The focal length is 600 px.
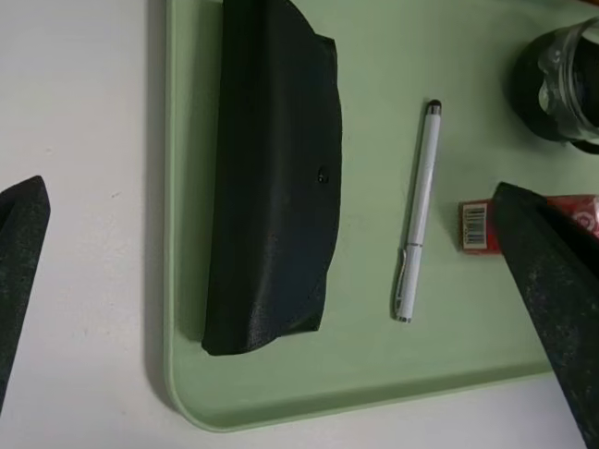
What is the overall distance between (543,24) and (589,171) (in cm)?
11.7

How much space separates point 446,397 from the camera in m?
0.40

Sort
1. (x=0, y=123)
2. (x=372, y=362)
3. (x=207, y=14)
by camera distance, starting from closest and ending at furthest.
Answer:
(x=0, y=123) < (x=207, y=14) < (x=372, y=362)

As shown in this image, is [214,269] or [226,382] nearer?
[214,269]

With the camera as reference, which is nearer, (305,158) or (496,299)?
(305,158)

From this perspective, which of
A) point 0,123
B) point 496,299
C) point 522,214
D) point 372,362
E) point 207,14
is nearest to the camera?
point 522,214

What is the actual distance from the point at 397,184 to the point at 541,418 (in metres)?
0.21

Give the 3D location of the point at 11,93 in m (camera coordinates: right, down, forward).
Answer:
(-0.128, -0.058, 0.250)

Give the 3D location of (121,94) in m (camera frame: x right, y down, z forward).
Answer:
(-0.086, -0.063, 0.279)

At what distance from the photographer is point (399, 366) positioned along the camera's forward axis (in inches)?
14.73

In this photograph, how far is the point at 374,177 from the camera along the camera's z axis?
0.36 metres

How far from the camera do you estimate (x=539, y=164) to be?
45.0 cm

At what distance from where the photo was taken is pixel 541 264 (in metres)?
0.11

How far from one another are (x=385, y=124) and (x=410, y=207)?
0.05m

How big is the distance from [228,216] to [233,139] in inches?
1.45

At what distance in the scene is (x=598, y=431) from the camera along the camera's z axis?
97 millimetres

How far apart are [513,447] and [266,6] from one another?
341 millimetres

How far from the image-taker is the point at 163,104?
291mm

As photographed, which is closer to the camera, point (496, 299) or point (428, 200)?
point (428, 200)

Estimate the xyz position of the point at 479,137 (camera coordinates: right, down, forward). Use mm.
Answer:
(118, -58, 415)

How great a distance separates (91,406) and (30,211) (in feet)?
0.63

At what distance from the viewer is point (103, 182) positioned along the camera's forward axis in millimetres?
273

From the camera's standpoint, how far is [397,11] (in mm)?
375
